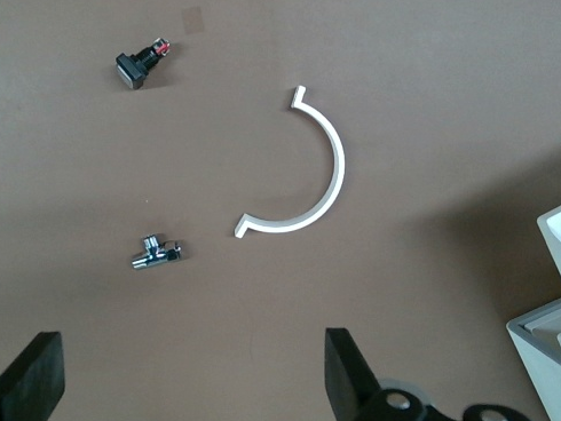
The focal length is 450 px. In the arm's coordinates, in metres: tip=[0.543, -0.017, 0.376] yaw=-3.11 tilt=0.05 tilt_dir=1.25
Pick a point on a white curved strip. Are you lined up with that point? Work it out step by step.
White curved strip: pixel (275, 227)
Spot straight below the gripper: (222, 179)
Offset right in the picture ≈ 0.063 m
Offset up in the picture ≈ -0.056 m
Picture right, in the arm's axes = (cos(yaw), sin(yaw)) = (cos(-3.11), sin(-3.11)) = (-1.000, -0.032)
Picture up, in the arm's axes = (-sin(yaw), cos(yaw)) = (0.032, -1.000)
Move = offset right * picture right + offset up * picture up = 0.063 * (-1.000, -0.032) + (-0.056) * (0.032, -1.000) = (-0.065, 0.054) m
Target = tip + move = (0.543, -0.017) + (-0.065, 0.054) = (0.478, 0.037) m
Length of the move = sqrt((-0.065)^2 + 0.054^2) = 0.085 m
Lined up (within 0.02 m)? 0.085 >= 0.02, so no
